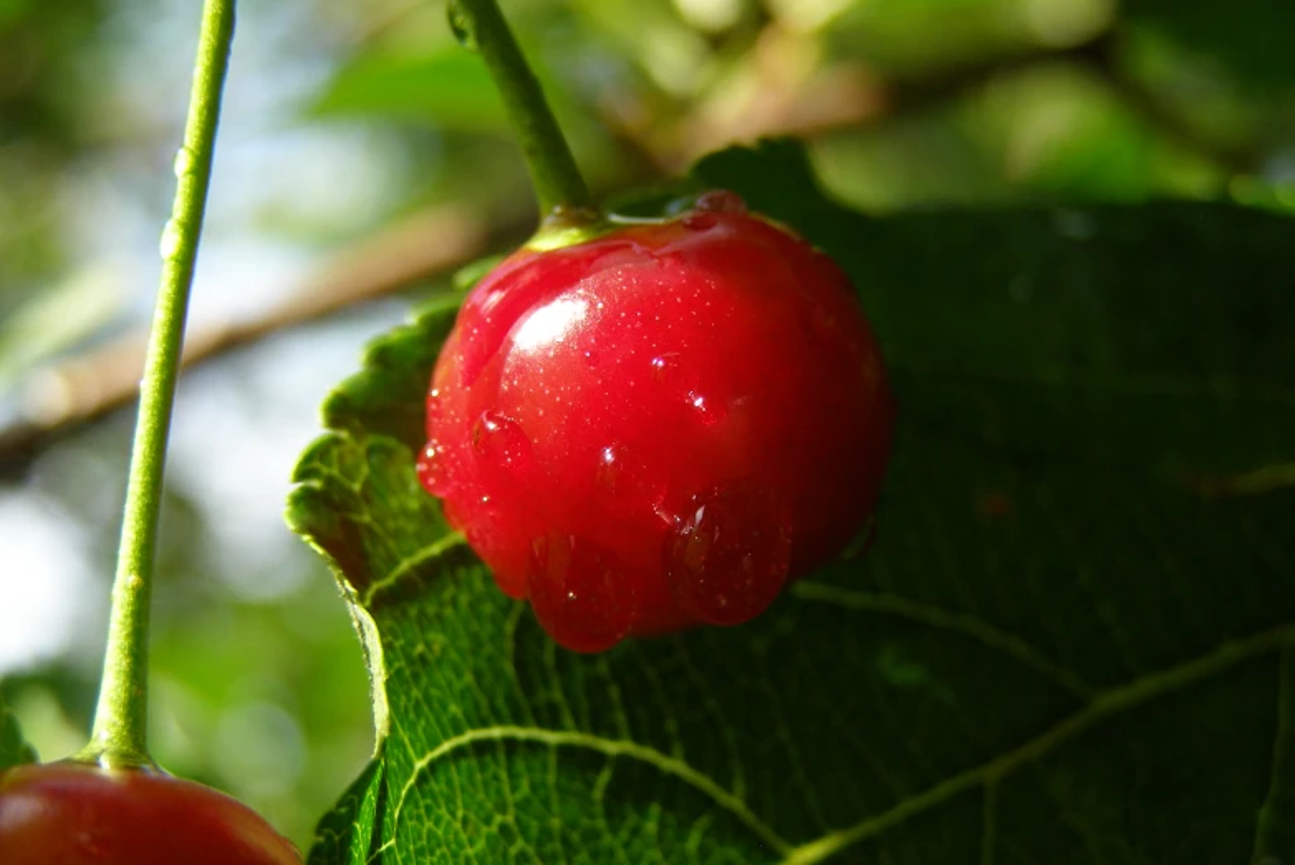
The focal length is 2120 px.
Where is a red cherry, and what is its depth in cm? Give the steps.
Pixel: (658, 425)
Edges: (446, 504), (873, 342)
Size in the image = sqrt((873 - 446)**2 + (504 - 342)**2) = 457 px
Actual size ~ 1.9 cm
Distance = focal length * actual size / size in the image = 2120 * 1.9 / 457 = 8.8 cm
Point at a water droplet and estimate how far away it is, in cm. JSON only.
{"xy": [729, 554], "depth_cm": 8.6}
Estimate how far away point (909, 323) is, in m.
0.113
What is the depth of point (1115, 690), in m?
0.105
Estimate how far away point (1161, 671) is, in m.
0.106
